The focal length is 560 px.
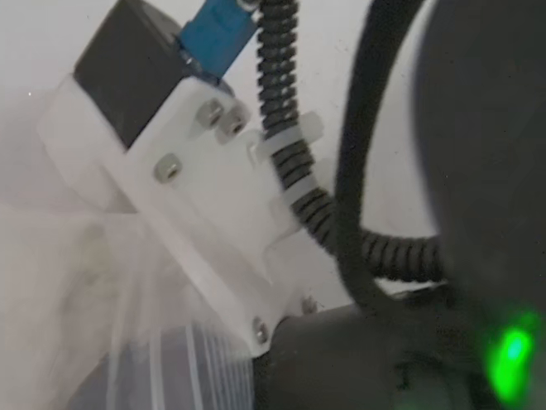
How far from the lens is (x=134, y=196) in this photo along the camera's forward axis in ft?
0.469

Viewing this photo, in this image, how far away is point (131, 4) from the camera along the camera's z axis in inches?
5.81

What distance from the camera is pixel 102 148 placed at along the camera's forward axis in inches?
5.75

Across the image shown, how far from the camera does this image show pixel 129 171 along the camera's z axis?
0.470ft

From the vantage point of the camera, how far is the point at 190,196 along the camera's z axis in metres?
0.146
